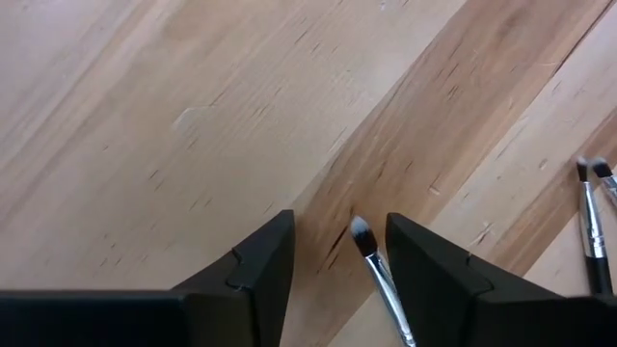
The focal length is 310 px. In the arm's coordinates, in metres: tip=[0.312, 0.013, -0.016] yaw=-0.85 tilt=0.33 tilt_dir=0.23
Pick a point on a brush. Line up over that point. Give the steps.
Brush: pixel (362, 235)
Going straight down, the gripper lands at: (339, 230)
Gap right in the picture ≈ 0.003 m
Gap up in the picture ≈ 0.003 m
Picture right, in the arm's axes = (cos(yaw), sin(yaw)) = (cos(-0.85), sin(-0.85)) = (0.660, -0.751)
Picture up, in the arm's axes = (-sin(yaw), cos(yaw)) = (0.751, 0.660)
Move = gap right × picture right + gap up × picture up = 0.003 × (0.660, -0.751) + 0.003 × (0.751, 0.660) = (0.004, 0.000) m
Goal = tip + move = (0.312, 0.013) + (0.004, 0.000) = (0.316, 0.013) m
Distance to move = √(0.004² + 0.000²) = 0.004 m
Lined up to begin with (within 0.02 m)? 0.004 < 0.02, so yes
